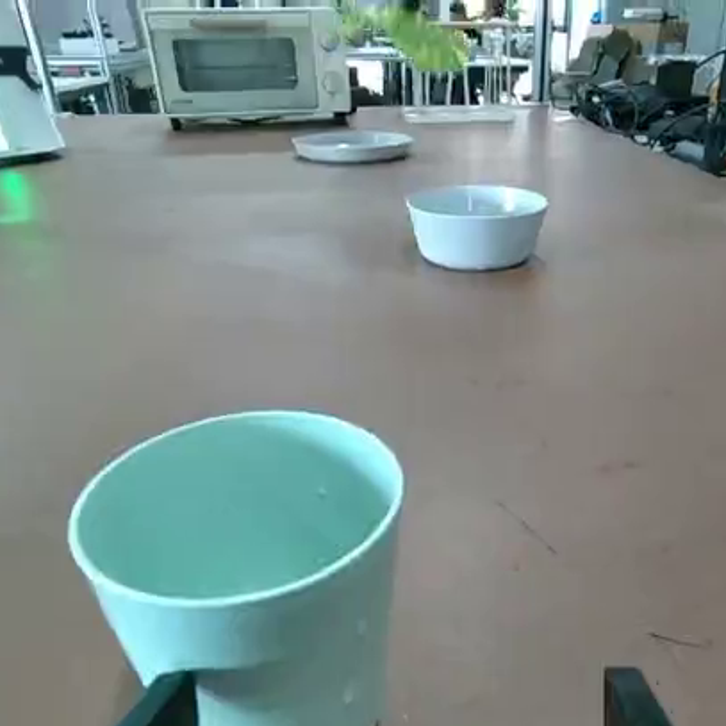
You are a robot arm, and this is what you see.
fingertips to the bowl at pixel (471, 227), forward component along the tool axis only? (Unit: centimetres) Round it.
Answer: I'd say 40 cm.
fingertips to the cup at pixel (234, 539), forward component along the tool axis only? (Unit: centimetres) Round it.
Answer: I'd say 5 cm.
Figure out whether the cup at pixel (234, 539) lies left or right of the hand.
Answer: Left, I think.
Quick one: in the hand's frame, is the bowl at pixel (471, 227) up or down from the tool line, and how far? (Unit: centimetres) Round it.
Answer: Go 17 cm up.
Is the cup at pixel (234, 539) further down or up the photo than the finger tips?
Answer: In the photo, the cup at pixel (234, 539) appears further up.
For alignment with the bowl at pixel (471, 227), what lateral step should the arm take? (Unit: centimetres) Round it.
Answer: It comes to 3 cm right.
